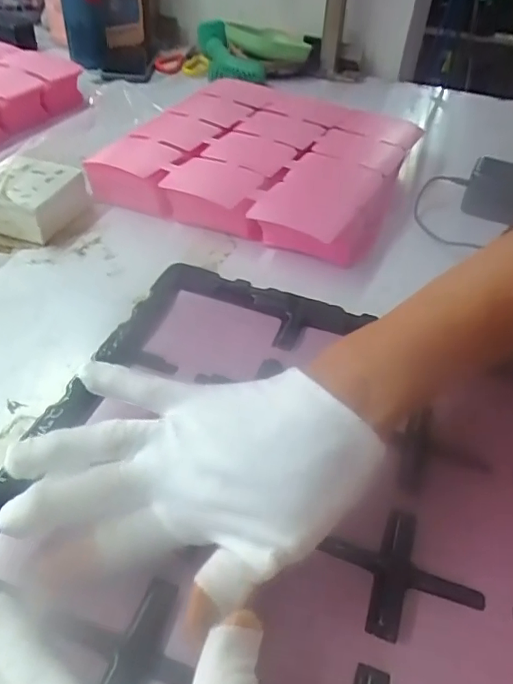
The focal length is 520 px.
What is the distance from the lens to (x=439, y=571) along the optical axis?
26.7 cm

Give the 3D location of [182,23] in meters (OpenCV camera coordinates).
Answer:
(-0.141, -0.610, 0.994)

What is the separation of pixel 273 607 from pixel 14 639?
11.6 cm

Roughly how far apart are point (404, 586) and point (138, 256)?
0.369 meters

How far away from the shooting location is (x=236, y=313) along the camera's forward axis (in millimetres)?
394

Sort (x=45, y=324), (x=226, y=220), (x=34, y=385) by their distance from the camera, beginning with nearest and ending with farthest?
1. (x=34, y=385)
2. (x=45, y=324)
3. (x=226, y=220)

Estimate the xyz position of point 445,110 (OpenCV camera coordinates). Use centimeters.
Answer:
(31.1, -38.2, 85.6)

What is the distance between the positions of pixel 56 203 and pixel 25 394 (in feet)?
0.760

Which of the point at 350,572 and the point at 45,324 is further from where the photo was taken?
the point at 45,324

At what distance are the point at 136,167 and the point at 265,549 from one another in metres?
0.434

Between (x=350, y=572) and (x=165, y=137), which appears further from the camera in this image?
(x=165, y=137)

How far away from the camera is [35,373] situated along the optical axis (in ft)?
1.298

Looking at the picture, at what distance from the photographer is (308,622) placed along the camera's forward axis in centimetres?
24.6

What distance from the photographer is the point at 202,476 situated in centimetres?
24.3

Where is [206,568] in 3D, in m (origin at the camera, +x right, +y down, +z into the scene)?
(-0.022, 0.099, 0.227)

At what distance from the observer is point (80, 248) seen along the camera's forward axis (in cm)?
51.2

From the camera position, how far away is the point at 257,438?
0.807ft

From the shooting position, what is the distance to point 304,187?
56.7 cm

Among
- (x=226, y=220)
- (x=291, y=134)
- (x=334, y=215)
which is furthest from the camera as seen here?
(x=291, y=134)

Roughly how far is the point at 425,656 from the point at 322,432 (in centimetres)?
11.3

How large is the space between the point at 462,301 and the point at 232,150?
38.4 centimetres

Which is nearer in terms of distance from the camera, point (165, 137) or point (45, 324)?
point (45, 324)

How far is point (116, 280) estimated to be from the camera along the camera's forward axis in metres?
0.481
